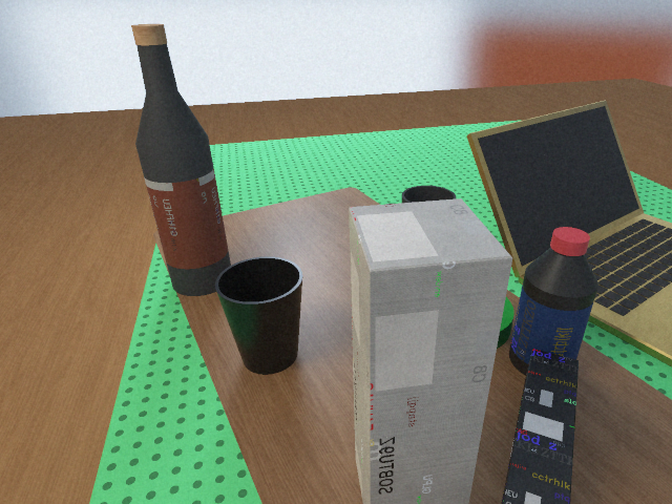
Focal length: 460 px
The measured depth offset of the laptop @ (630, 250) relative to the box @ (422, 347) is 388 mm.
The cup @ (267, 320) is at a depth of 423 mm.
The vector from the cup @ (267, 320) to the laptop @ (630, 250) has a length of 515 mm.
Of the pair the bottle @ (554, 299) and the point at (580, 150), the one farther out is the point at (580, 150).
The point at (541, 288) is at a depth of 399 mm.
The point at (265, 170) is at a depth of 975 mm.
